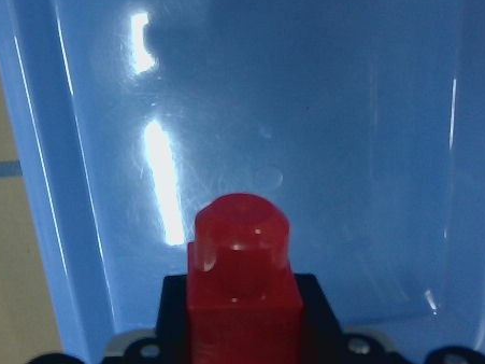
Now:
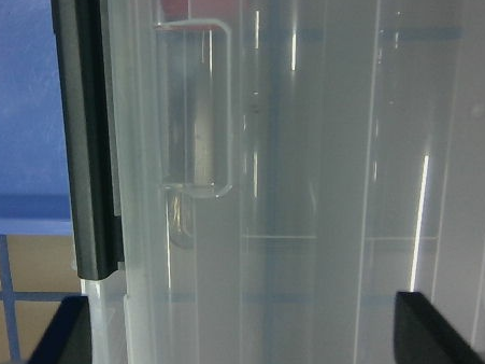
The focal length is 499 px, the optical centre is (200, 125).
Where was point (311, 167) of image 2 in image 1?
out of view
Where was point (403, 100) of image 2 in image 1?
out of view
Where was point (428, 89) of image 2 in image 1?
out of view
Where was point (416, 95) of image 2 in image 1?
out of view
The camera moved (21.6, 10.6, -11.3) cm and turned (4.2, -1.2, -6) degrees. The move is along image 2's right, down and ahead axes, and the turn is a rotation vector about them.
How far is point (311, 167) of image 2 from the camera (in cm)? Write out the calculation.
Same point in image 1: out of view, so can't triangulate
Depth by eye ~ 41.6 cm
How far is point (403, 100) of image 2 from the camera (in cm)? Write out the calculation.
Same point in image 1: out of view, so can't triangulate
Depth by eye ~ 39.9 cm
